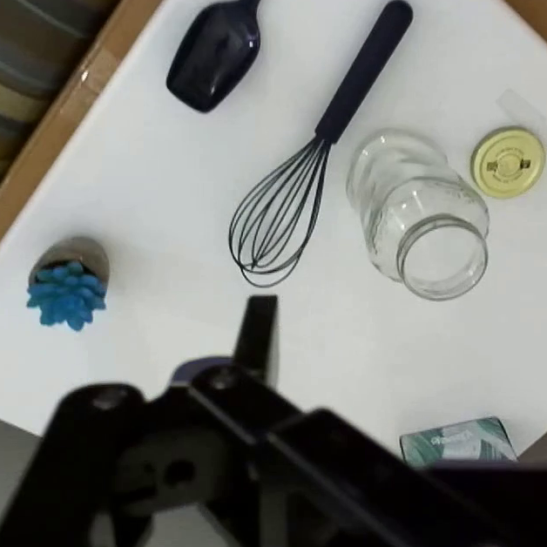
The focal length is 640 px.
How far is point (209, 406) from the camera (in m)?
0.107
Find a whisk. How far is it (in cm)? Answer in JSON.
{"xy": [266, 235], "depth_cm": 58.7}
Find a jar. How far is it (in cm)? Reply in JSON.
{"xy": [422, 209], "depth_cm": 42.8}
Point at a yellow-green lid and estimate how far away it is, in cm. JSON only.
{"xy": [507, 161], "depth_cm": 57.1}
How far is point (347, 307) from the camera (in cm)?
63.5
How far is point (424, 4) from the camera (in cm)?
50.7
